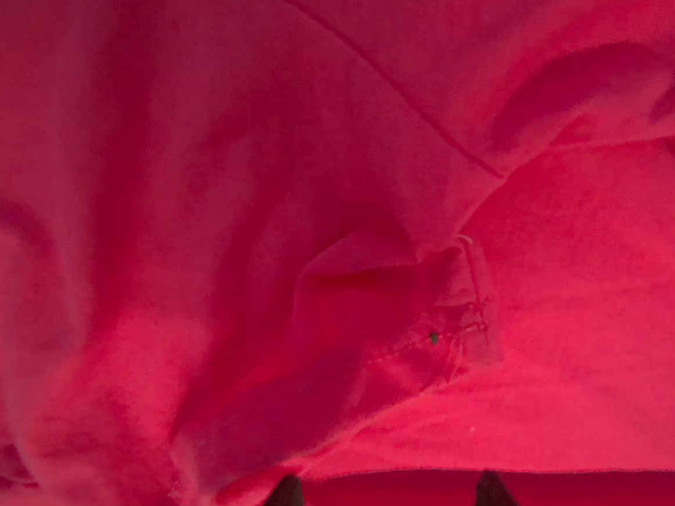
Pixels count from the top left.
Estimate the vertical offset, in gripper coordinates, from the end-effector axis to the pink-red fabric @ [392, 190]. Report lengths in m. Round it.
The up/down move of the end effector in its own frame that lines it up with the pink-red fabric @ [392, 190] is 0.06 metres up.
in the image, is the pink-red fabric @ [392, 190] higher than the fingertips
Yes.
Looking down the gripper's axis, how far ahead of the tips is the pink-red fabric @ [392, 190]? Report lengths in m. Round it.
For the fingertips to be even with the pink-red fabric @ [392, 190], the arm must advance 0.03 metres.
